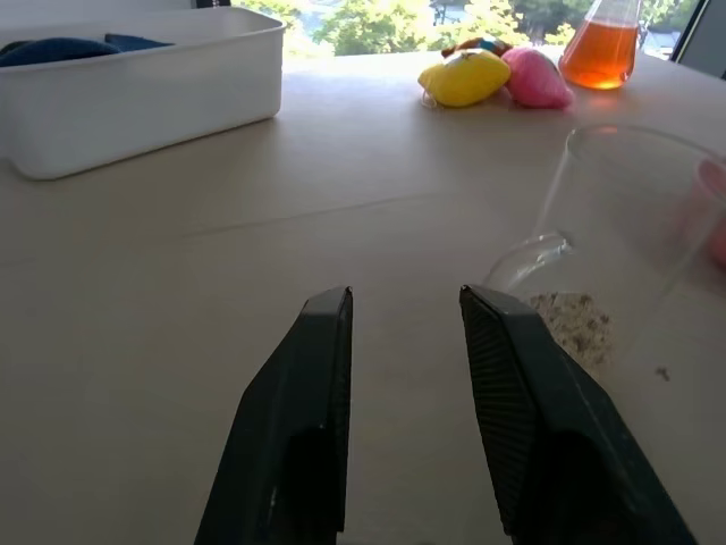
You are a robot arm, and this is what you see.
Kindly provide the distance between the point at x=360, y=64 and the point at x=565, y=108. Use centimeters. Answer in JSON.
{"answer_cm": 26.1}
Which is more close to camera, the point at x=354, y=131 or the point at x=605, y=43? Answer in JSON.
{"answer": "point at x=354, y=131"}
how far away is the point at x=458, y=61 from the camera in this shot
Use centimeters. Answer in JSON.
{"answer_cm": 48.5}
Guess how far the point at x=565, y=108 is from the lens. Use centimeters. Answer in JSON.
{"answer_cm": 51.3}
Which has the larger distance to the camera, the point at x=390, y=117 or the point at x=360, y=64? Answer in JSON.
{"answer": "point at x=360, y=64"}
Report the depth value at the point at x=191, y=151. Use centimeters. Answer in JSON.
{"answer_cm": 36.7}
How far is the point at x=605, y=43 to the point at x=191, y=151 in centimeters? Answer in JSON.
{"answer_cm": 52.3}
